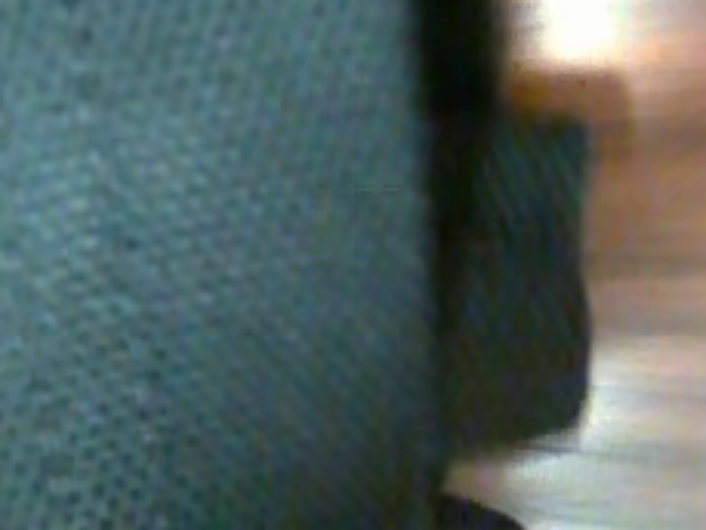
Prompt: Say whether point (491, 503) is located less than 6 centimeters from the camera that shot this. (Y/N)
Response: N

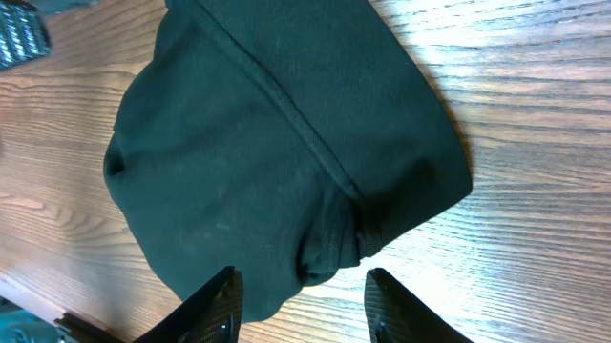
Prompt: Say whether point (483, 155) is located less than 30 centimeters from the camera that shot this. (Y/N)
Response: Y

